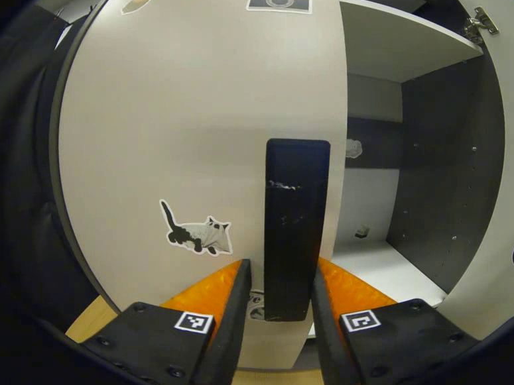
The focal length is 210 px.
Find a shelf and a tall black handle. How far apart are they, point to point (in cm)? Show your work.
Shelf: pixel (395, 41), depth ≈ 21.3 cm
Tall black handle: pixel (296, 213), depth ≈ 9.8 cm
Difference in the image plane ≈ 26.9 cm
Depth difference = 21.3 - 9.8 = 11.5 cm
Total distance = √(difference in the image plane² + depth difference²) = √(26.9² + 11.5²) = 29.3 cm
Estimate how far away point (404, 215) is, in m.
0.40
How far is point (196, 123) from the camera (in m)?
0.12
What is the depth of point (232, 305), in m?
0.08
